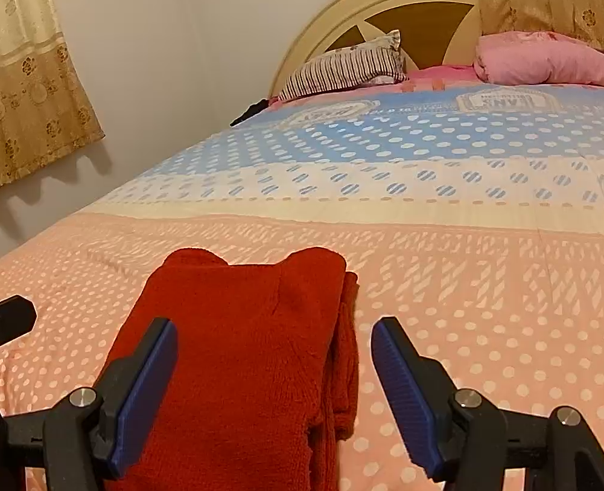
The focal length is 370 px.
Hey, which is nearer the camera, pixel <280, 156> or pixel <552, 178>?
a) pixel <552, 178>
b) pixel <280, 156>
a
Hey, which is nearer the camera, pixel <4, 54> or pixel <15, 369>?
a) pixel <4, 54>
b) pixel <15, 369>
b
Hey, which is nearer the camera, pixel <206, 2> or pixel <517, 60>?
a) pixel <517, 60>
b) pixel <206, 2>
a
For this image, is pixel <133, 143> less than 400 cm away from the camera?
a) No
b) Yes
b
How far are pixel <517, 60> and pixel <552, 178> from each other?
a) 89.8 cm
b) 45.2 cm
a
